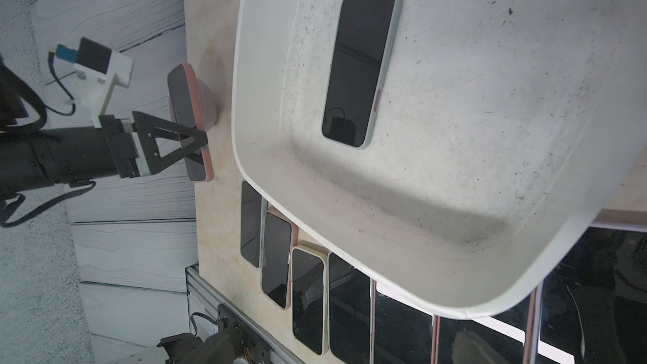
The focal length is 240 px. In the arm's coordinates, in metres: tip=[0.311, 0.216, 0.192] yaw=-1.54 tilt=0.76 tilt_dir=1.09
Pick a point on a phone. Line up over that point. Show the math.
Phone: pixel (368, 14)
Going straight down, the gripper lands at: (463, 236)
Error right in the picture ≈ -0.101 m
Error up in the picture ≈ 0.207 m
Picture right, in the arm's axes = (cos(yaw), sin(yaw)) = (cos(-1.54), sin(-1.54)) = (0.031, -1.000)
Picture up, in the arm's axes = (-sin(yaw), cos(yaw)) = (1.000, 0.031)
Move = error right · picture right + error up · picture up = -0.101 · (0.031, -1.000) + 0.207 · (1.000, 0.031) = (0.204, 0.107) m
Goal = tip + move = (0.311, 0.216) + (0.204, 0.107) = (0.515, 0.323) m
Length of the move = √(0.204² + 0.107²) = 0.230 m
Lined up to begin with (within 0.02 m)? 0.230 ≥ 0.02, so no
